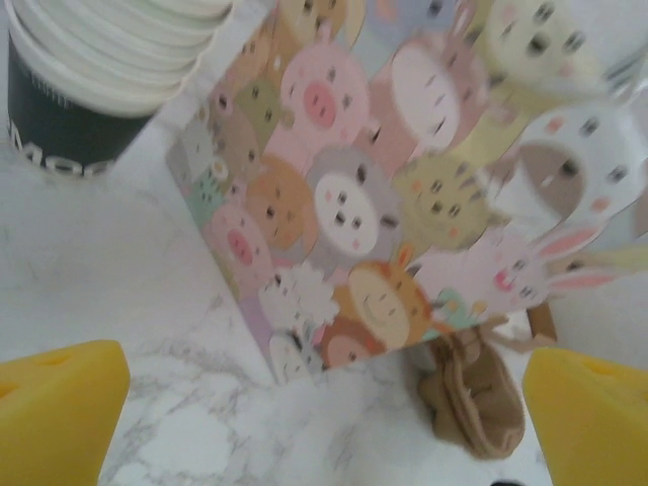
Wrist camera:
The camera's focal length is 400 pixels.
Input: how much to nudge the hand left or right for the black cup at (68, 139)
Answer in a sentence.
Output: The left/right displacement of the black cup at (68, 139) relative to the tool tip is 149 millimeters to the left.
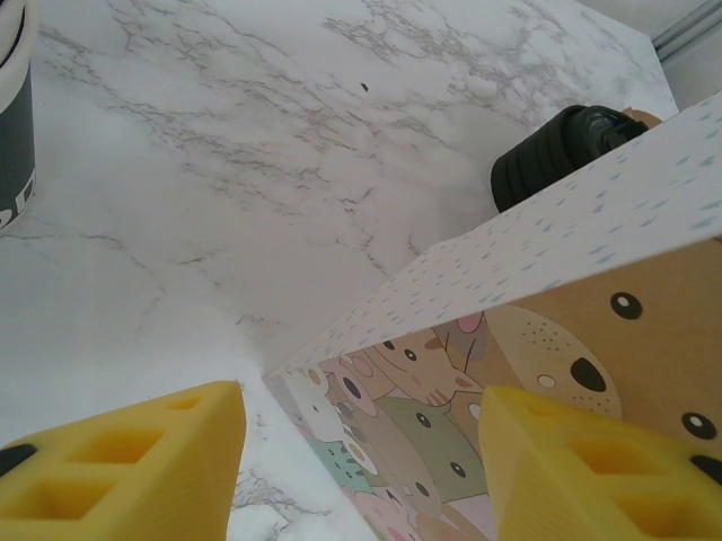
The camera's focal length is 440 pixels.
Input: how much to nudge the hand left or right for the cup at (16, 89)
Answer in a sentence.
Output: The left/right displacement of the cup at (16, 89) relative to the tool tip is 102 millimeters to the left.
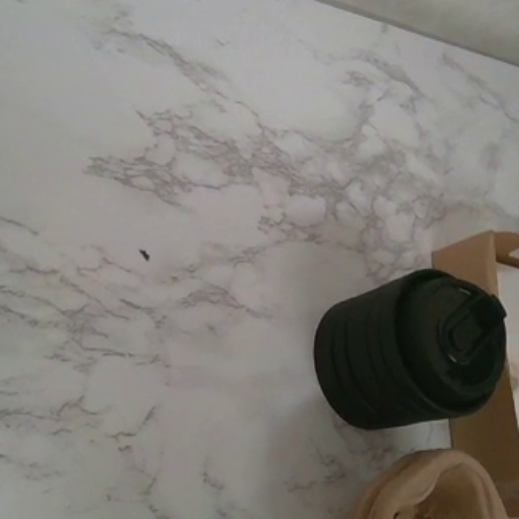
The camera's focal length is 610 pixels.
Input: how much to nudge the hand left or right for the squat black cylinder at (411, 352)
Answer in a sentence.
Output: The left/right displacement of the squat black cylinder at (411, 352) relative to the tool tip is 91 millimeters to the right.
